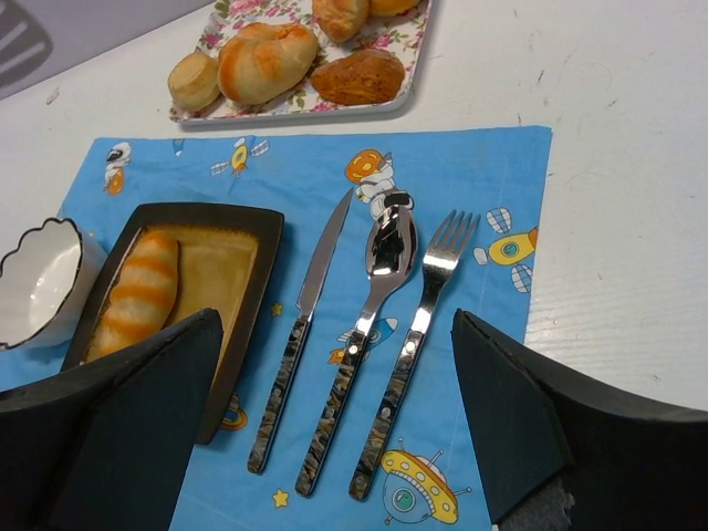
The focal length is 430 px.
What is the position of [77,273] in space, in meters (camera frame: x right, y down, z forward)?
(-0.263, 0.002, 0.408)

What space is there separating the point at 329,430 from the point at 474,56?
1.087 feet

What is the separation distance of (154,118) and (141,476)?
0.539m

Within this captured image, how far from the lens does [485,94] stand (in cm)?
35.8

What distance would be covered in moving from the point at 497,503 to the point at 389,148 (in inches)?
12.37

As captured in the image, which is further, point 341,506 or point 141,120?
point 141,120

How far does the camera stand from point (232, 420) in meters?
0.335

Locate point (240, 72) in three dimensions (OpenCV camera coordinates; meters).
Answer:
(-0.111, -0.195, 0.421)

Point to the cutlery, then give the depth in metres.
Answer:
(354, 345), 0.309 metres

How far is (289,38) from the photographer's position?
0.432 meters

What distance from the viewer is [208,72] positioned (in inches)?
18.25

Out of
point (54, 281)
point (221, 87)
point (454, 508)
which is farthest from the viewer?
point (54, 281)

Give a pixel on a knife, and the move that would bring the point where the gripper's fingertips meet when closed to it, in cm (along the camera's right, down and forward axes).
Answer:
(304,332), offset (-3.2, 3.0, 18.5)

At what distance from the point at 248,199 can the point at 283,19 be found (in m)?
0.242

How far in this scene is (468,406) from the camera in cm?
13.1

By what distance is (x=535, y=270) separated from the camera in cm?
28.9

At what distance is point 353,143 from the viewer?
0.392 m

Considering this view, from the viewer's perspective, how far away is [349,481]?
0.285 metres

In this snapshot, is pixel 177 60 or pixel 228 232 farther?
pixel 177 60
